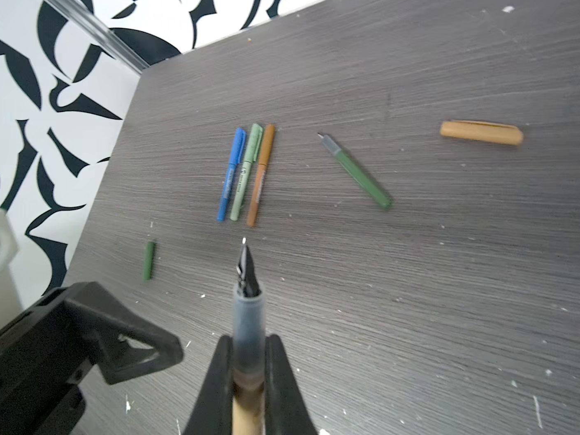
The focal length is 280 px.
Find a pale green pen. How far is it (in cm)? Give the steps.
Pixel: (256, 132)
Endpoints: (233, 220), (259, 124)
Apparent size = √((259 - 233)² + (220 - 124)²) = 99 px
Real size ≈ 13.7 cm
Depth = focal length × real size / apparent size = 280 × 13.7 / 99 = 38.7 cm
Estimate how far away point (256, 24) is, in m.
0.561
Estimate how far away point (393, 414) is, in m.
0.223
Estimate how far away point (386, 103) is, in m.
0.319
